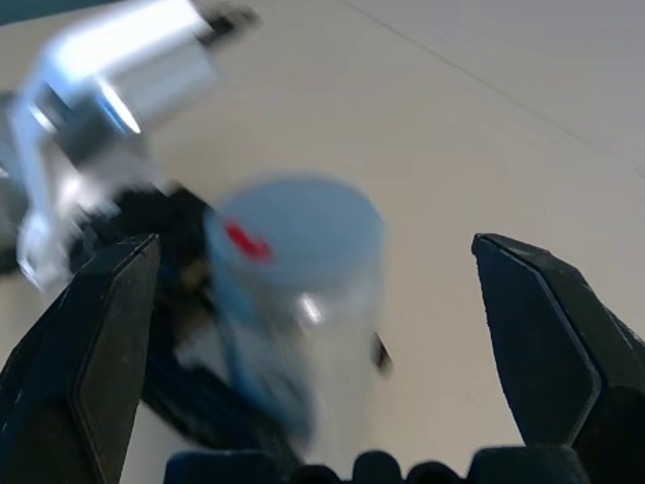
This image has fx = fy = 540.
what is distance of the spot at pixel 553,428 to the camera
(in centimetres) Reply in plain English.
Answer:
The spot at pixel 553,428 sits 9.1 cm from the camera.
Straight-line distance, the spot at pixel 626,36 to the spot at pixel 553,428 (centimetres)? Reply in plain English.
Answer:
The real-world distance between the spot at pixel 626,36 and the spot at pixel 553,428 is approximately 70.6 cm.
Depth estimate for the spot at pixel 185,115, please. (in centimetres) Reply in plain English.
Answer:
The picture puts the spot at pixel 185,115 at a depth of 48.2 cm.
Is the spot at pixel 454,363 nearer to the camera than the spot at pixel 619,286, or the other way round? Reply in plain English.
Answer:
The nearer to the camera, of the spot at pixel 619,286 and the spot at pixel 454,363, is the spot at pixel 454,363.
